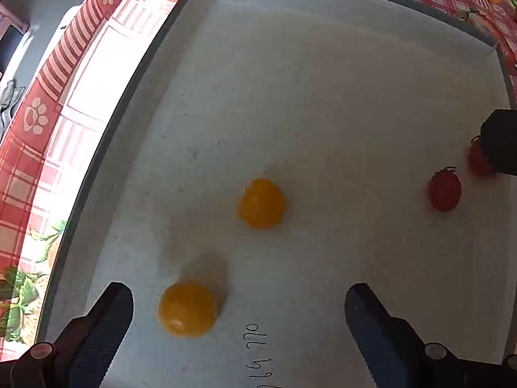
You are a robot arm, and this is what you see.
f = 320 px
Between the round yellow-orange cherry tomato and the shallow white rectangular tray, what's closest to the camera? the round yellow-orange cherry tomato
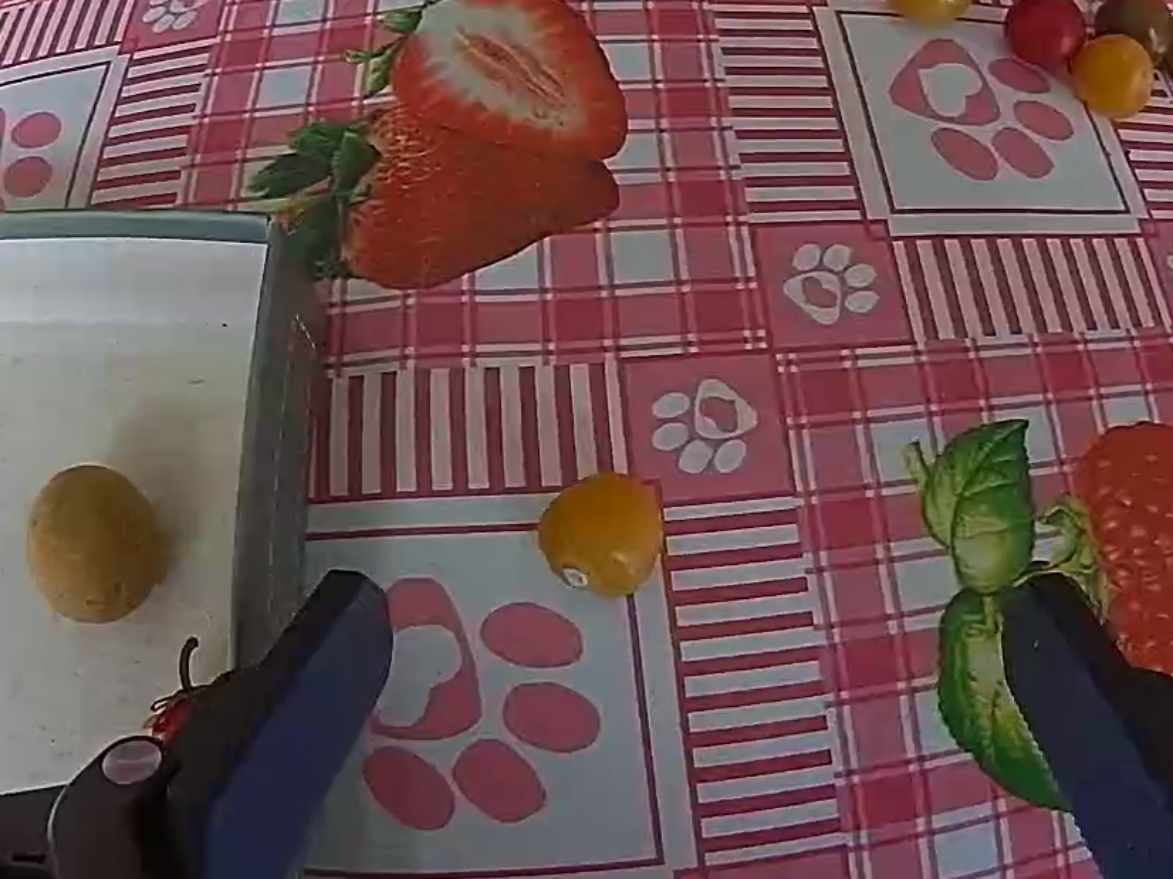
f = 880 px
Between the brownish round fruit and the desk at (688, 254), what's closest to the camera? the brownish round fruit
